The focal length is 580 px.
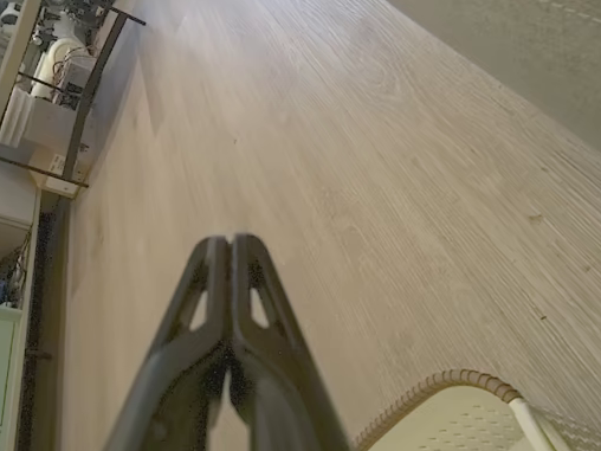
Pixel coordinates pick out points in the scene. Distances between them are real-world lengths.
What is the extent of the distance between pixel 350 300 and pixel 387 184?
0.531 feet

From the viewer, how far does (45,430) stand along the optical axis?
1884 mm

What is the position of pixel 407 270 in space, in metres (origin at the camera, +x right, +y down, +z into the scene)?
(0.125, 0.052, 0.737)

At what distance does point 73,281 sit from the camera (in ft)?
6.927

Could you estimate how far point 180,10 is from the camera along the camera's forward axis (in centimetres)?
189.9

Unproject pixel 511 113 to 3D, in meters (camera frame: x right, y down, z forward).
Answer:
(0.226, -0.122, 0.657)

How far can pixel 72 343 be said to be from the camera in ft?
6.214

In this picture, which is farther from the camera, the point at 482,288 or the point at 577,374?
the point at 482,288

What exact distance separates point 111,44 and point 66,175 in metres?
0.583

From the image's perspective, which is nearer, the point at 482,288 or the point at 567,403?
the point at 567,403

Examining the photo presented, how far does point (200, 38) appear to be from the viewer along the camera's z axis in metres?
1.635

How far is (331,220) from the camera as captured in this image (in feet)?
2.927

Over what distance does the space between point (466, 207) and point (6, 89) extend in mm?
2039

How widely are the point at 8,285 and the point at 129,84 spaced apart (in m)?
0.891

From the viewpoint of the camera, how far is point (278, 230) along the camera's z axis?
101.3 centimetres

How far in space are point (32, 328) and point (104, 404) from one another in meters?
1.151

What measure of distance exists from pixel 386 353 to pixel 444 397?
10.75 inches

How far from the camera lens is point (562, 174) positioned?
1.957ft

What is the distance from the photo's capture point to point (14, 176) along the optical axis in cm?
232.7

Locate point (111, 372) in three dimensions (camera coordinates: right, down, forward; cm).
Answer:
(-49.2, 38.2, 153.2)
